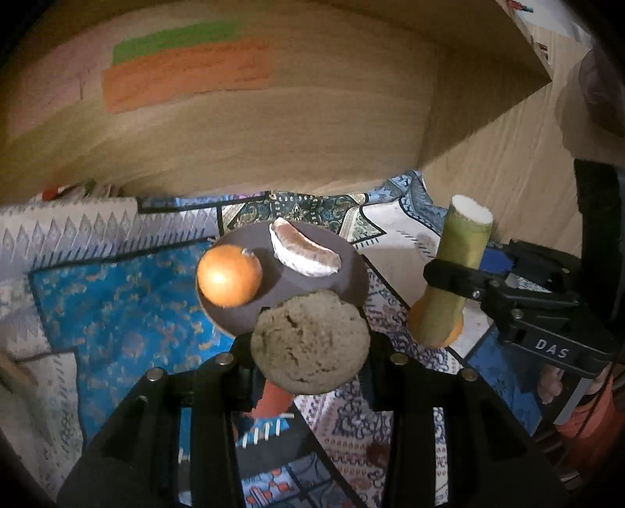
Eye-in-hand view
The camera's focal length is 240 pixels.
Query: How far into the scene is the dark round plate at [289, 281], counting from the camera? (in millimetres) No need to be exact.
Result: roughly 276 millimeters
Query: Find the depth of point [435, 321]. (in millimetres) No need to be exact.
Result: roughly 157 millimeters
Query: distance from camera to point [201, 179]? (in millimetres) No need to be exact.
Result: roughly 288 millimeters
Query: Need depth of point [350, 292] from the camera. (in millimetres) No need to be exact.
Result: roughly 263 millimeters
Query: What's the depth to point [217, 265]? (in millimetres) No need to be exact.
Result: roughly 210 millimeters
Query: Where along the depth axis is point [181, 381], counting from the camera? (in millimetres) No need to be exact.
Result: roughly 65 millimeters
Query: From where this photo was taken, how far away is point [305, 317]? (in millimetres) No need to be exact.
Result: roughly 85 millimeters
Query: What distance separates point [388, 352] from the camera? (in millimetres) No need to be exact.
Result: roughly 81 millimeters
